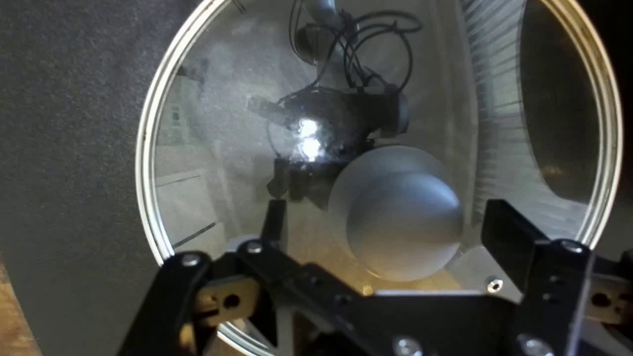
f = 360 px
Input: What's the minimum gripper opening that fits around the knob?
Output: 4.9 centimetres.
